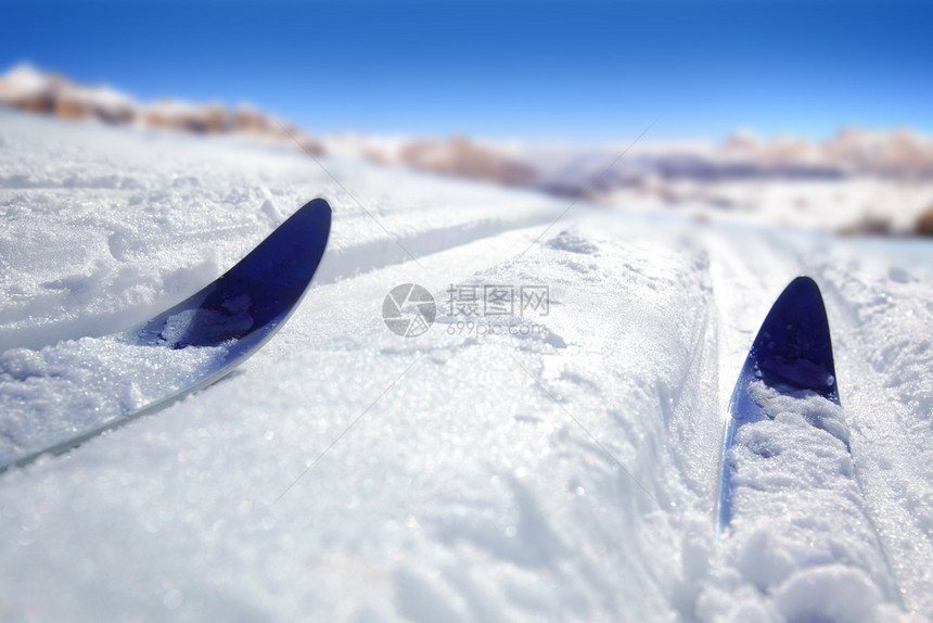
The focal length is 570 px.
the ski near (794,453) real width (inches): 2.2
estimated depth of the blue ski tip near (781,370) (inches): 12.4
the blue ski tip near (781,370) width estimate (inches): 2.2
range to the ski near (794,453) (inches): 10.0
